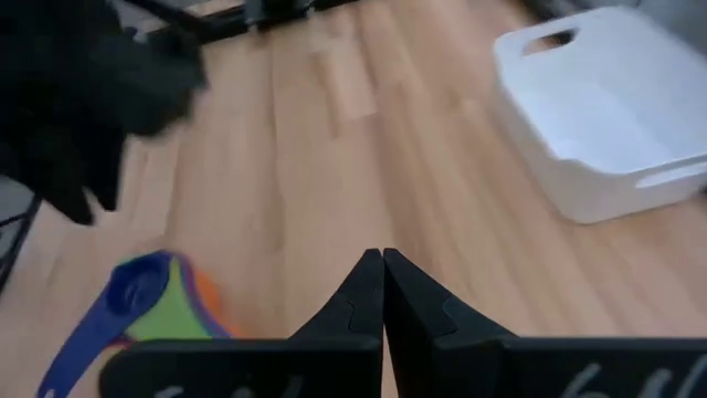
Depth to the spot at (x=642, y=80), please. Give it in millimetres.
It's 347 millimetres away.
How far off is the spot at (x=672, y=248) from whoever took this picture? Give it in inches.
That's 11.4 inches.
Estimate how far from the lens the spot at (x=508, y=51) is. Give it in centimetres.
Maybe 37.4 centimetres.
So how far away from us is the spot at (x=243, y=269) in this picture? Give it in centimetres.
Depth: 35.7 centimetres.
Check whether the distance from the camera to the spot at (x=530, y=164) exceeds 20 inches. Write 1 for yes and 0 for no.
0
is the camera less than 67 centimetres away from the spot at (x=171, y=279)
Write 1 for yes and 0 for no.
1
